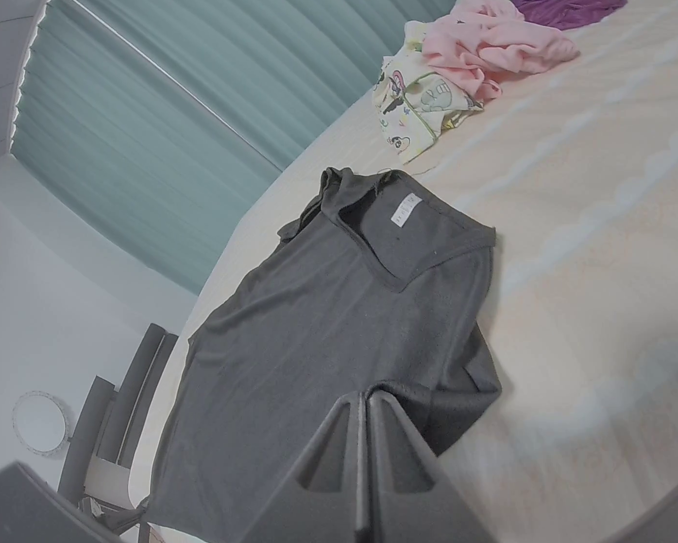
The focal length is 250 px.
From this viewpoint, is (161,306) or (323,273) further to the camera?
(161,306)

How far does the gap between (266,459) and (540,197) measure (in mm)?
266

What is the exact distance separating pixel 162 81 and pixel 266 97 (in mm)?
705

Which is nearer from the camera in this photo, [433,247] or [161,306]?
[433,247]

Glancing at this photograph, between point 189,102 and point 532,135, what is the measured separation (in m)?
1.850

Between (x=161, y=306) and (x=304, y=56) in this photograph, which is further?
(x=161, y=306)

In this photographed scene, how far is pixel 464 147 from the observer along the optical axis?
0.213m

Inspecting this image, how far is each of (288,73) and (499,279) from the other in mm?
1627

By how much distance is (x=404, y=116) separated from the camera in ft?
0.928

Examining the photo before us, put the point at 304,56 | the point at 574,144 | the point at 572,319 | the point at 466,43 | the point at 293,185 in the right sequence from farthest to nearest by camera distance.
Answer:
the point at 304,56
the point at 293,185
the point at 466,43
the point at 574,144
the point at 572,319

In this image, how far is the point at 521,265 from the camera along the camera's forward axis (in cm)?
11.6

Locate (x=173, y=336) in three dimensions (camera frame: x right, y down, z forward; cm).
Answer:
(-148.4, 57.7, 201.0)

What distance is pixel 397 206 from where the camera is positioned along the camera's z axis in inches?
8.99

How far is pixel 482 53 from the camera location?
202mm

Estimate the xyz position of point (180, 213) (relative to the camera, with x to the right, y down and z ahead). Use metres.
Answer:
(-1.285, -0.456, 1.835)

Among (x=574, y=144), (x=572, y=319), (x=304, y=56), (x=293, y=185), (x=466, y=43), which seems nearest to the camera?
(x=572, y=319)

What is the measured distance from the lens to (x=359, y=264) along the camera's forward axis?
22.9cm

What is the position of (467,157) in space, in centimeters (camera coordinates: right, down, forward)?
(11.7, -10.5, 20.1)

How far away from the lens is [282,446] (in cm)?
16.1

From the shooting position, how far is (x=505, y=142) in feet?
0.566

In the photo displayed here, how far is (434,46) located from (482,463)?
0.360 meters

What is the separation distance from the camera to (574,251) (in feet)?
0.313

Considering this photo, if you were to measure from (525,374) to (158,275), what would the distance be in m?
2.741
